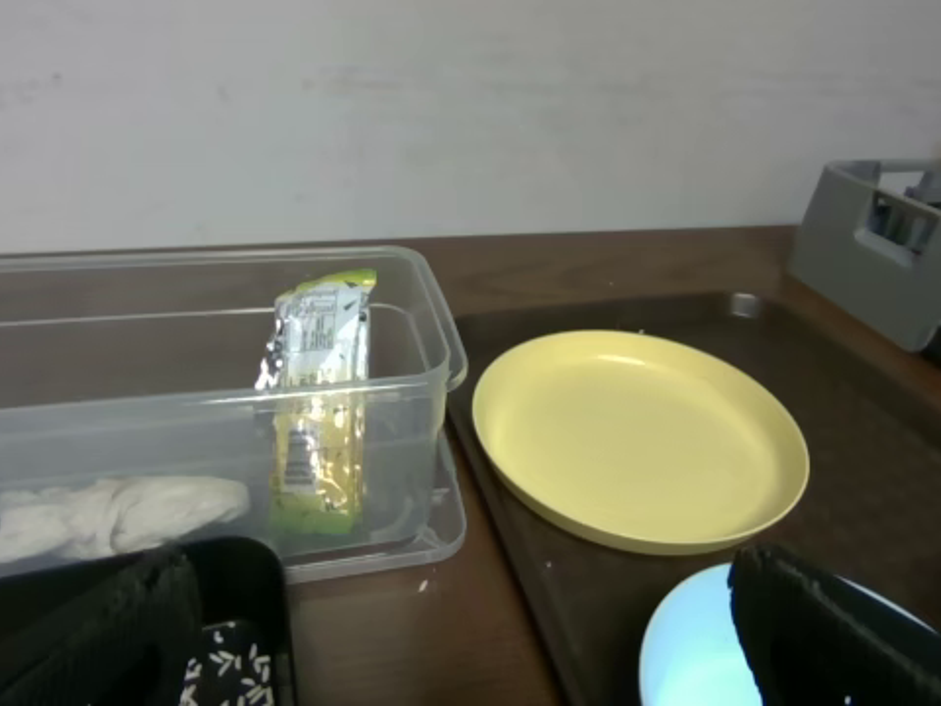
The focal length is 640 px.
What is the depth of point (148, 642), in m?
0.081
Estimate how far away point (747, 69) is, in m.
0.597
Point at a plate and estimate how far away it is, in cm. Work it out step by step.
Location: (645, 448)
Endpoints: (475, 394), (801, 492)
Size in pixels = √((801 − 475)² + (492 − 394)²) = 340 px
True size ≈ 18.1 cm
Distance = focal length × true size / size in pixels = 640 × 18.1 / 340 = 34.1 cm
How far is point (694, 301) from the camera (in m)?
0.507
